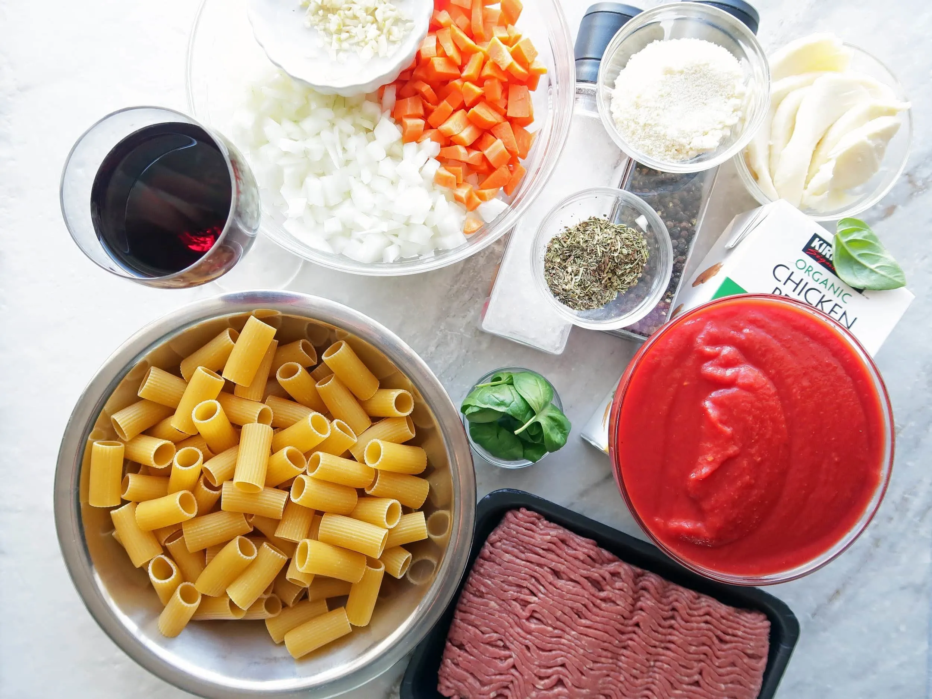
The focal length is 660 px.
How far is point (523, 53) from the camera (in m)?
0.488
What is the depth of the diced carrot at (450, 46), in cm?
47.8
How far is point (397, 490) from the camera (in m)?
0.439
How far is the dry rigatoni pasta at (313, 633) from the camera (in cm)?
42.2
